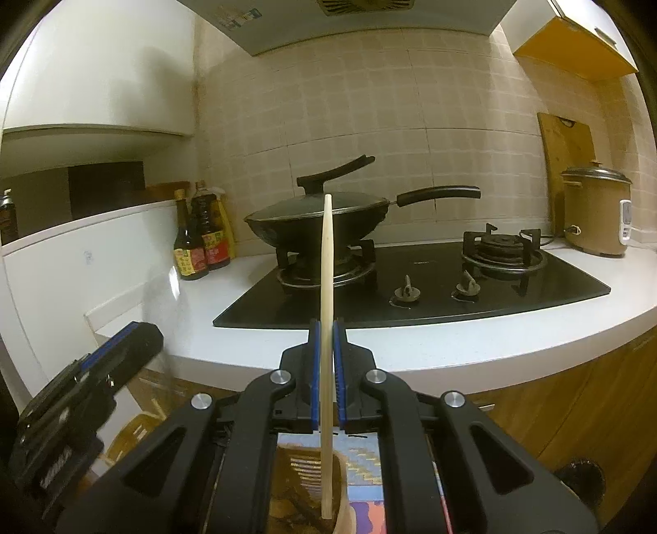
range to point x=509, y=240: 47 cm.
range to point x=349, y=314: 37 cm.
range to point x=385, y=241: 81 cm.
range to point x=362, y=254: 58 cm.
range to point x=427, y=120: 66 cm.
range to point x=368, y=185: 76 cm.
